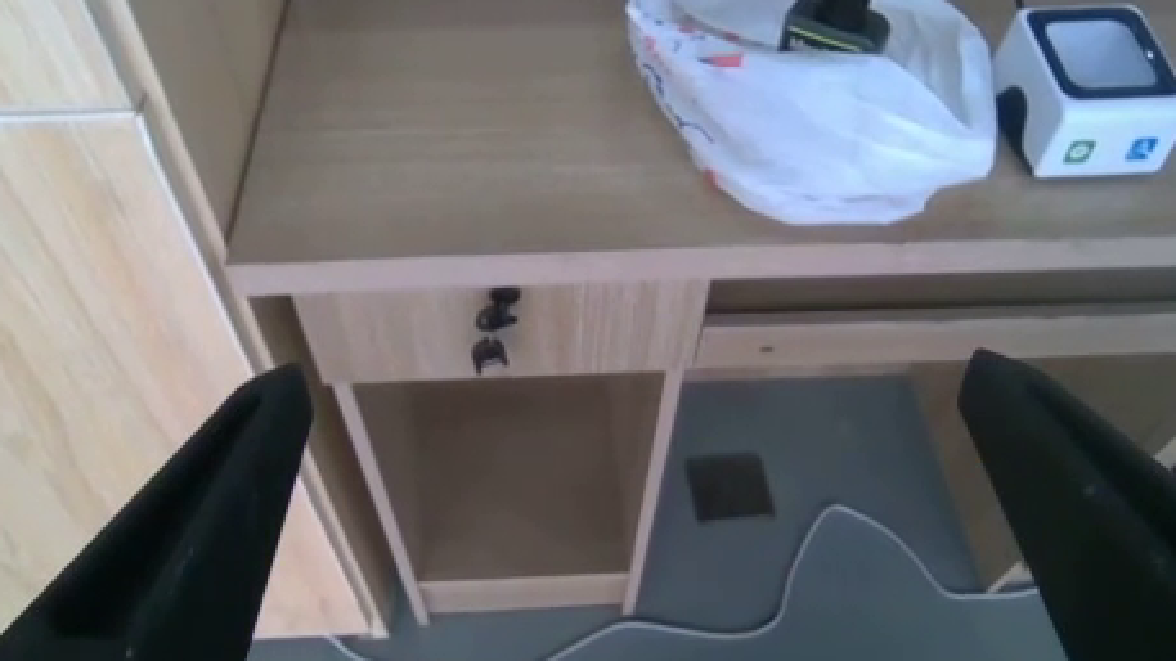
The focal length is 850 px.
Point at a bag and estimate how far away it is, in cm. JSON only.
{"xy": [829, 135], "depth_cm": 53.0}
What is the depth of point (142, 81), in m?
0.454
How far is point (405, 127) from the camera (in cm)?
62.3
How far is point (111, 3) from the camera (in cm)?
41.9
